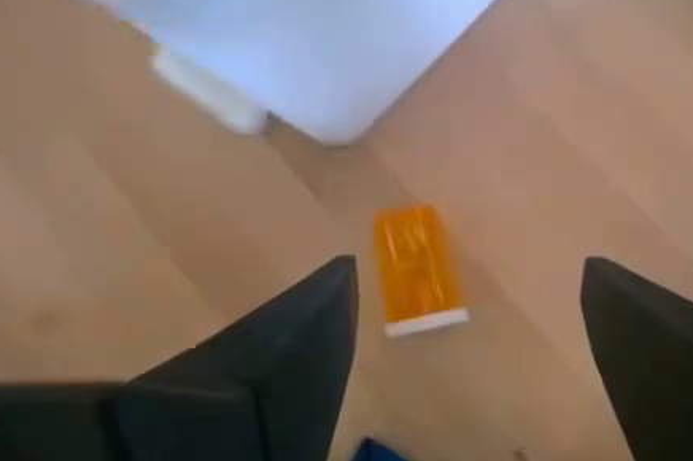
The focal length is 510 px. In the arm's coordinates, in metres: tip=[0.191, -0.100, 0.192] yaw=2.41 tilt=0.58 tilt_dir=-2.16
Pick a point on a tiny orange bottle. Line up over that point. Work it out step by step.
Tiny orange bottle: at (417, 269)
Spot straight below the gripper: (473, 301)
Error right in the image ≈ -0.032 m
Error up in the image ≈ 0.019 m
Image right, in the arm's axes = (cos(yaw), sin(yaw)) = (cos(2.41), sin(2.41)) = (-0.744, 0.668)
Image up, in the arm's axes = (-sin(yaw), cos(yaw)) = (-0.668, -0.744)
Move = error right · image right + error up · image up = -0.032 · (-0.744, 0.668) + 0.019 · (-0.668, -0.744) = (0.011, -0.036) m
New position = tip + move = (0.191, -0.100) + (0.011, -0.036) = (0.202, -0.136) m
Distance to move = √(0.011² + (-0.036)²) = 0.038 m
Lined up before moving (within 0.02 m)? 0.038 ≥ 0.02, so no
